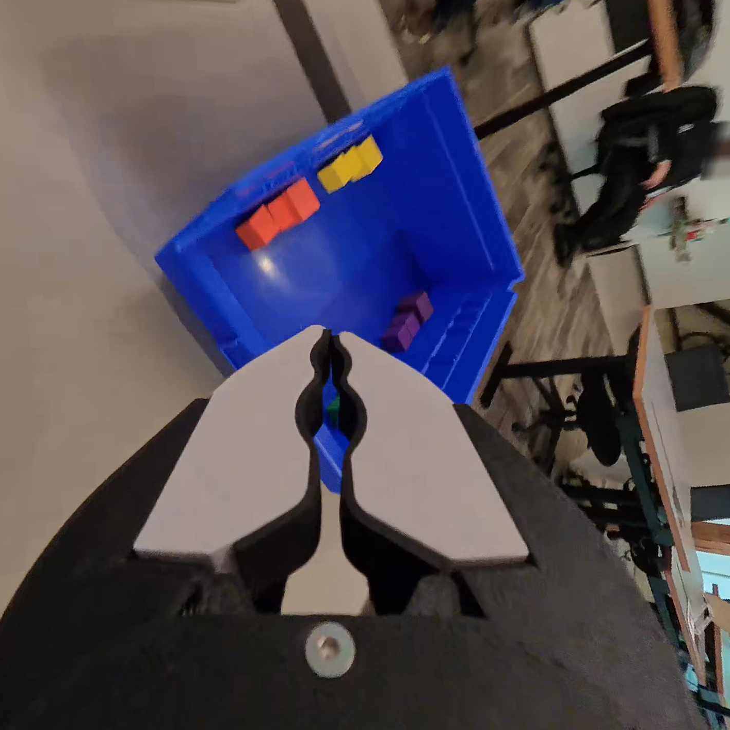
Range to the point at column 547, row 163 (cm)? 363 cm
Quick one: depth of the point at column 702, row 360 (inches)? 98 in
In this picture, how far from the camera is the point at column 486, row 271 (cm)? 46 cm
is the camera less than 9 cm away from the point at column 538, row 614 yes
